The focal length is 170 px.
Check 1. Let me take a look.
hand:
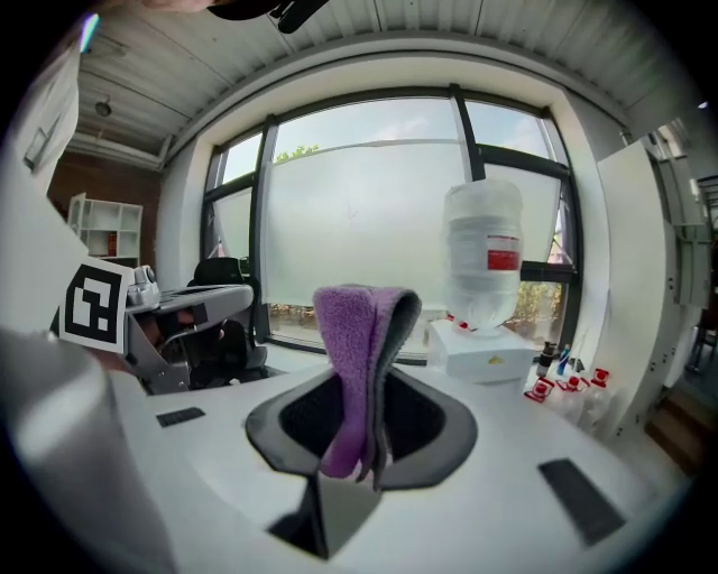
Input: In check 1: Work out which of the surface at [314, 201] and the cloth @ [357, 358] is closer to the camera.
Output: Pretty sure it's the cloth @ [357, 358].
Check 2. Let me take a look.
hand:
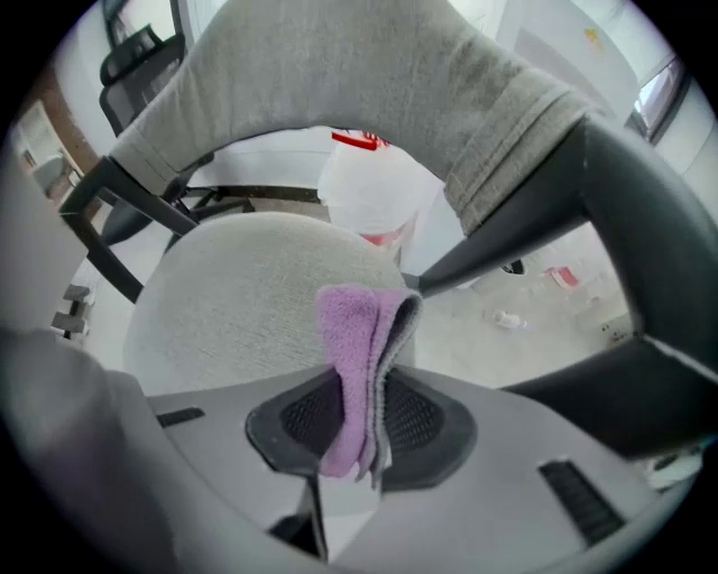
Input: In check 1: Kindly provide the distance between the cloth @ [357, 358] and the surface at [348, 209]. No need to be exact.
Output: I'd say 1201 millimeters.
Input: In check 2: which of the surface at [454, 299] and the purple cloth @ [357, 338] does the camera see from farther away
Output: The surface at [454, 299] is farther.
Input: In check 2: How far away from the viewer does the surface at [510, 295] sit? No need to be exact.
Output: About 682 millimeters.
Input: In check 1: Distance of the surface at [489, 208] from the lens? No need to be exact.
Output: About 381 millimeters.
